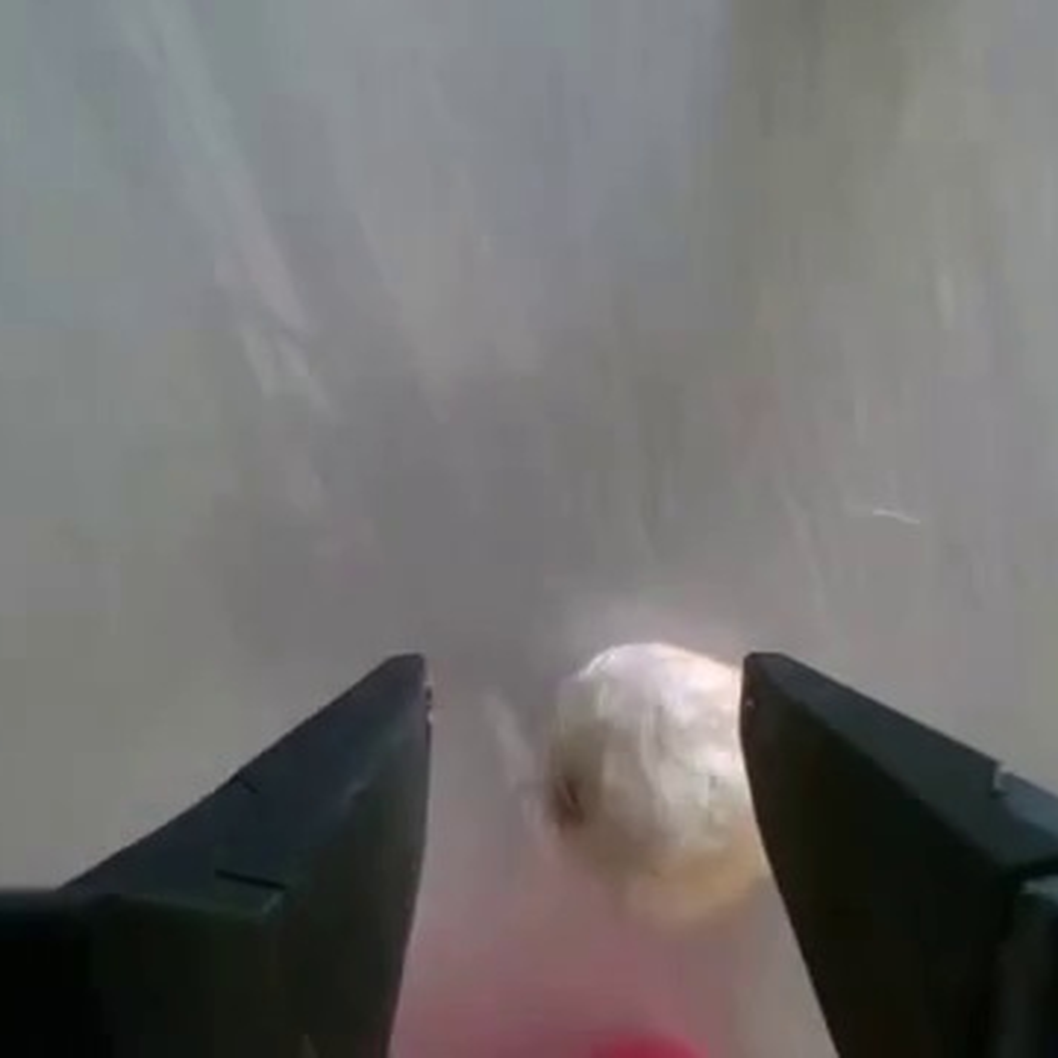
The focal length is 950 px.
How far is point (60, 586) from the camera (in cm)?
17.0
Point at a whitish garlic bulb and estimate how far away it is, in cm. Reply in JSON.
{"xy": [645, 759], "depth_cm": 15.7}
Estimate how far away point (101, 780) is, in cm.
17.3
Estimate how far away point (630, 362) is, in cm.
16.8
